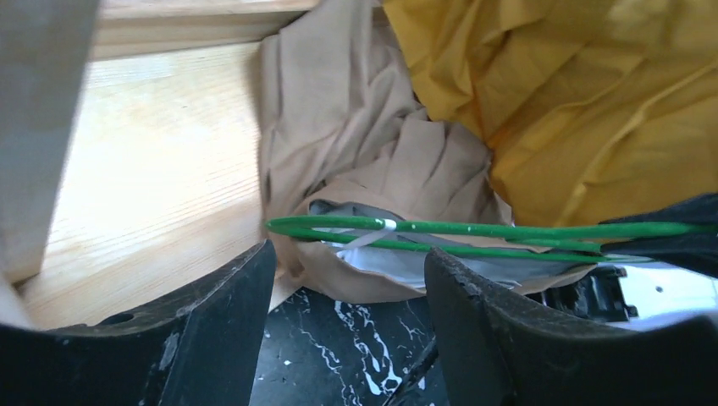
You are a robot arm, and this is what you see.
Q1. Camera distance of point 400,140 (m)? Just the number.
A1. 0.38

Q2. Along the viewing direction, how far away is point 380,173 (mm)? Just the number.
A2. 348

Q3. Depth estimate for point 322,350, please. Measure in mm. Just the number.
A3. 325

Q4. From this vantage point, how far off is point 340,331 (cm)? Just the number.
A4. 34

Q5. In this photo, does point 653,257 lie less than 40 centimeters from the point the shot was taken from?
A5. Yes

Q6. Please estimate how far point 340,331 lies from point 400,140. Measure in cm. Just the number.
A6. 20

